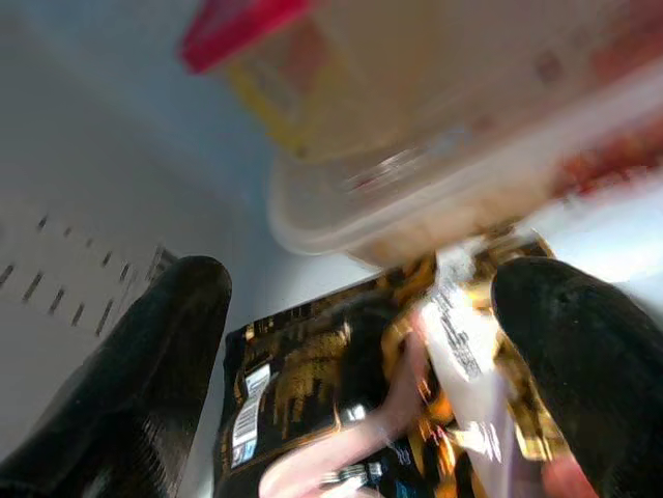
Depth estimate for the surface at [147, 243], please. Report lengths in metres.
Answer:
approx. 0.23 m
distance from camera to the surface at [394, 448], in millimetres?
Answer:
approx. 129 mm
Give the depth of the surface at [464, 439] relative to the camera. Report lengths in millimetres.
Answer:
approx. 121 mm
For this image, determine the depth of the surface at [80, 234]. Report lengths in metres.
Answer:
approx. 0.20 m
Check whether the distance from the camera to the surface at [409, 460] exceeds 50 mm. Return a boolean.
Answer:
true
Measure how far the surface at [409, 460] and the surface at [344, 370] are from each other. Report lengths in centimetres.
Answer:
approx. 4 cm
